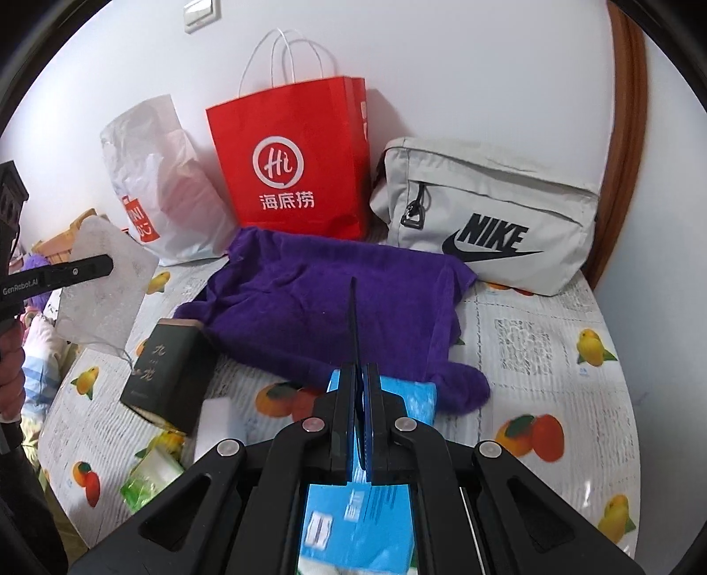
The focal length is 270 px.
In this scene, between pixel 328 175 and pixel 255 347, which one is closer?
pixel 255 347

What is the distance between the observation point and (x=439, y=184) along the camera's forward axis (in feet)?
1.05

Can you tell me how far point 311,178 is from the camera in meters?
0.37

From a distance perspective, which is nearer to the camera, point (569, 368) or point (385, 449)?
point (385, 449)

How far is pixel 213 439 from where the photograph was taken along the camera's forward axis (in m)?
0.18

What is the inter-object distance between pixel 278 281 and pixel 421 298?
0.667ft

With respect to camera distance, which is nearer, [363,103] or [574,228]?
[574,228]

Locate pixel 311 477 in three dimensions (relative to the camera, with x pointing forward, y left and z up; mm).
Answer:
(66, 14, -50)

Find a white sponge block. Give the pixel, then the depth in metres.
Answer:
[217,425], 0.190 metres

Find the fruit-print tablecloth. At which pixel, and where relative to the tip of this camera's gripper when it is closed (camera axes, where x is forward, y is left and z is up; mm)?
(553, 354), offset (142, -239, -30)

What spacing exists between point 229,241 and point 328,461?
1.619 ft

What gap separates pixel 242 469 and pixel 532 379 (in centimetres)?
30.1

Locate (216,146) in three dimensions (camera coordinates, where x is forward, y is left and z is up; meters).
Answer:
(0.345, 0.230, 0.249)

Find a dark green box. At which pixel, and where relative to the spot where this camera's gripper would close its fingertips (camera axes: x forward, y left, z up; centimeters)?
(166, 376), offset (8.6, 19.4, -3.9)

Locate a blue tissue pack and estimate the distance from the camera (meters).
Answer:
[358, 522], 0.133 meters

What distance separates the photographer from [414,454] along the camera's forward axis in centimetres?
6.6

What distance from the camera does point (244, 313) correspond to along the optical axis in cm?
34.6

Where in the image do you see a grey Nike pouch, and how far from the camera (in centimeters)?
(491, 212), 31.0 centimeters

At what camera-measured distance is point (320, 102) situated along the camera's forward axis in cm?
28.7

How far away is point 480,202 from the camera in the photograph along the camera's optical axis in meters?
0.31

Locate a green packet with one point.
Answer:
(148, 480)

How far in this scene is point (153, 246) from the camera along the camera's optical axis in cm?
40.3

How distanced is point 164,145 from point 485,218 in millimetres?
492
